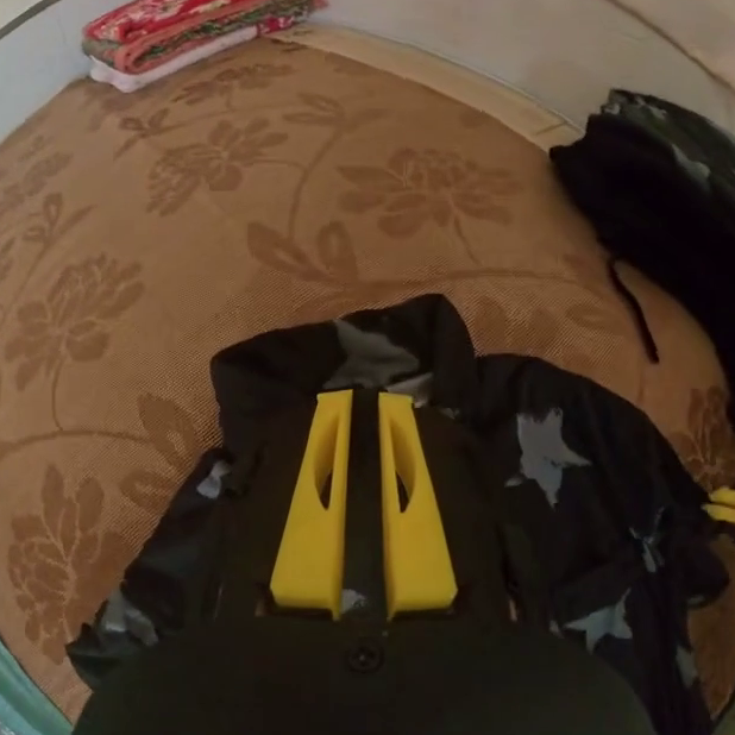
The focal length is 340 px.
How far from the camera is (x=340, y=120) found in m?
0.37

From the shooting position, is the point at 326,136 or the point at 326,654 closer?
the point at 326,654

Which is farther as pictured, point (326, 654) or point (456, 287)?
point (456, 287)

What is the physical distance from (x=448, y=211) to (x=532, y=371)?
19.2cm

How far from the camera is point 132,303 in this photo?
25.8cm

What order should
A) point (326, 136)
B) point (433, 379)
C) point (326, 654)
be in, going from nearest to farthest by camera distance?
point (326, 654), point (433, 379), point (326, 136)

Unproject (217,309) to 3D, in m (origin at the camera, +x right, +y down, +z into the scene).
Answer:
(-0.123, -0.049, 0.259)

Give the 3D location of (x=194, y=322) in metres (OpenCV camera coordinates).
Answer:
(-0.141, -0.039, 0.254)

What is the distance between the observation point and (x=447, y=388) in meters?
0.23

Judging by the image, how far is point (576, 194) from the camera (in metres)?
0.35

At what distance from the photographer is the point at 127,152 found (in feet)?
1.09

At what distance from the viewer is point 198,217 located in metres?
0.29

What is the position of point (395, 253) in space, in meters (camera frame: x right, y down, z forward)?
(0.025, -0.102, 0.292)

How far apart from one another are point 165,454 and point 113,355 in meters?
0.11

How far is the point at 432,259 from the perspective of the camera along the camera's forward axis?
29.4cm

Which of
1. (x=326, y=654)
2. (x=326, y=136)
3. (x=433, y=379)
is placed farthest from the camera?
(x=326, y=136)

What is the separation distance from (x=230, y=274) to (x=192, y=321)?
5.2 centimetres

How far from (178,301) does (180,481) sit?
14.9 centimetres

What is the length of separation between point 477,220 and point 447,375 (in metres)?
0.19

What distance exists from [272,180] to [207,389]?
0.748ft

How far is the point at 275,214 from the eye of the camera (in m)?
0.30

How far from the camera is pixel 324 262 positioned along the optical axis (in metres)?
0.28

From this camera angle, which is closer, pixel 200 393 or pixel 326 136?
pixel 200 393
